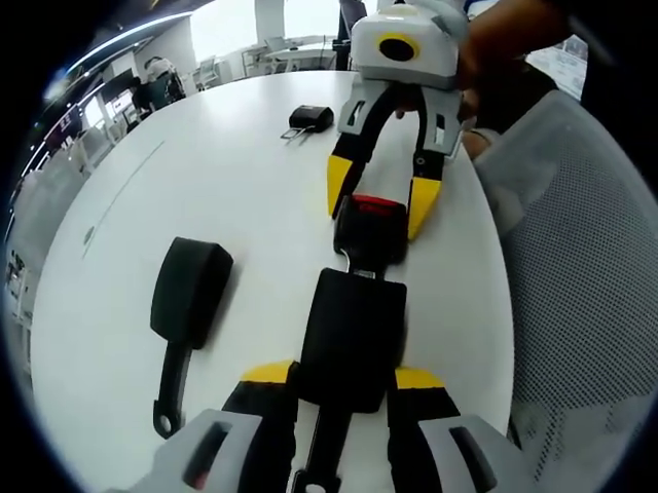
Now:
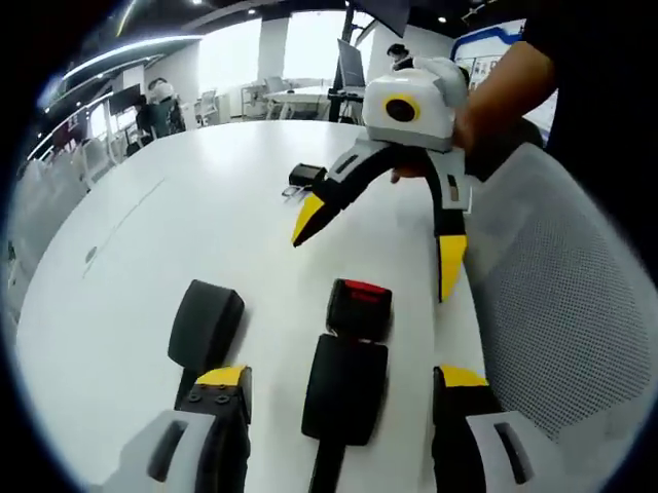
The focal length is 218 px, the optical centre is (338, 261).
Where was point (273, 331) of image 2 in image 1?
[266, 289]
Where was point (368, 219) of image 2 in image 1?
[381, 159]
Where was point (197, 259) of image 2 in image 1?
[188, 215]
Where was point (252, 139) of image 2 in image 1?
[255, 93]
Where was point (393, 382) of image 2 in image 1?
[411, 355]
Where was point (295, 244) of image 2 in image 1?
moved
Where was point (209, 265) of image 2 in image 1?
[199, 220]
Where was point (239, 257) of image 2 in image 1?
[231, 207]
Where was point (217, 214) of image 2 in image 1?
[211, 166]
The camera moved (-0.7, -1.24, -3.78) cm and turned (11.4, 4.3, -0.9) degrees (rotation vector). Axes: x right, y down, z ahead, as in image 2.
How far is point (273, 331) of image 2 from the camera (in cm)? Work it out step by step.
Same point in image 1: (266, 289)
Lens distortion: small
Corrected for the turn = (266, 289) rotated by (-11.4, -4.3, 0.9) degrees = (243, 335)
Shift in x = 243 - 273 = -30 px
Pixels from centre = 243 - 338 = -95 px
Depth = (focal length * move right - pixels from centre * move ahead) / shift = (218 * (-0.7) - (-95) * (-3.78)) / (-30) = (-152.6 - 359.1) / (-30) = -511.7 / (-30) = 17.1 cm
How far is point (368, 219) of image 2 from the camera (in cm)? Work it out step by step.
Same point in image 1: (381, 159)
Lens distortion: too large to triangulate
Depth ≈ 28.3 cm
